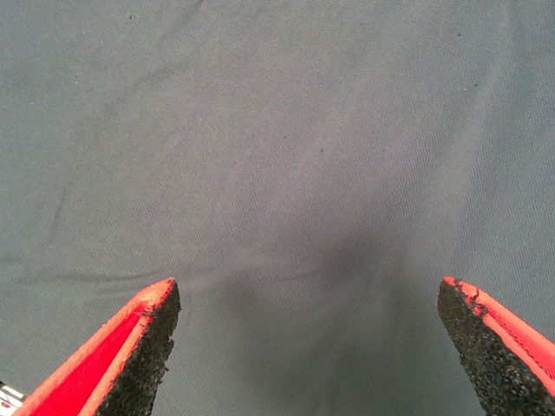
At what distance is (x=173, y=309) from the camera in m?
0.087

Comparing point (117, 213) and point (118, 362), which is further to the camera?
point (117, 213)

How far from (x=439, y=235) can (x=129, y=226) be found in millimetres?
146

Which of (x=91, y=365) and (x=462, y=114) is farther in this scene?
(x=462, y=114)

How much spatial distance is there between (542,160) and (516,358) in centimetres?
12.5

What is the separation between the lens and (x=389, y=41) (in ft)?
0.481

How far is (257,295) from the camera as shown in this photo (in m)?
0.162

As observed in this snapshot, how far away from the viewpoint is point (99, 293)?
0.163 meters

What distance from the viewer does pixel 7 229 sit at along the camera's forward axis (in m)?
0.160

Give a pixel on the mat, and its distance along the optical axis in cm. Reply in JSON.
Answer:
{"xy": [277, 131], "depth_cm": 15.2}

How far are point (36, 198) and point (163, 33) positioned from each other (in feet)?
0.319

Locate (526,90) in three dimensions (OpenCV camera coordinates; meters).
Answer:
(0.110, -0.055, 0.148)

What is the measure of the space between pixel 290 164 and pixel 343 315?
0.255 feet

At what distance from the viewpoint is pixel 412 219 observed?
0.156m

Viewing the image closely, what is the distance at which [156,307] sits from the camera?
0.078 m

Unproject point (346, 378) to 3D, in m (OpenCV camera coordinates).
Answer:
(0.033, 0.083, 0.168)

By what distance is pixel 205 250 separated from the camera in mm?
159

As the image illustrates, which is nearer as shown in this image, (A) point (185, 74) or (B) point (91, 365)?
(B) point (91, 365)
